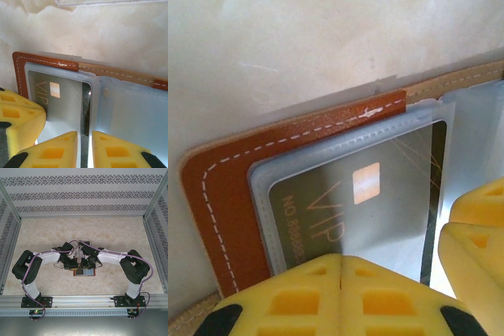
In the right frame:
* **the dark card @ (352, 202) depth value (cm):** 8.7
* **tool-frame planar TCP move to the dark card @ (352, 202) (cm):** right 0.3, up 2.2
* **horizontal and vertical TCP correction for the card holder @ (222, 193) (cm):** left 2.5, up 3.5
